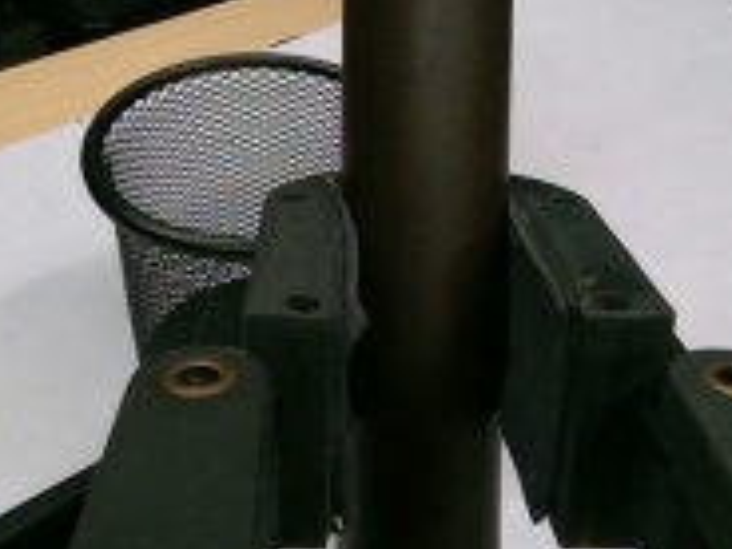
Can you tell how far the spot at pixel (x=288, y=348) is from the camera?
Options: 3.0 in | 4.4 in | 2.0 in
3.0 in
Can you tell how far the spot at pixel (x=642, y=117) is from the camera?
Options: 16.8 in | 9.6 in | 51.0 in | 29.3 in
16.8 in
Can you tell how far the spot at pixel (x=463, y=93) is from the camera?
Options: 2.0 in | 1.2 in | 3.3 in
3.3 in
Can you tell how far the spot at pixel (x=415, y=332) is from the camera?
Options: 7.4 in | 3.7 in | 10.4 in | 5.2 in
3.7 in
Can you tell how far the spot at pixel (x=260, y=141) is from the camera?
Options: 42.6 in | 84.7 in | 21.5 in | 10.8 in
10.8 in
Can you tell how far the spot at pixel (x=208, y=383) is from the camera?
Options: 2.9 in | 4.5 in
2.9 in
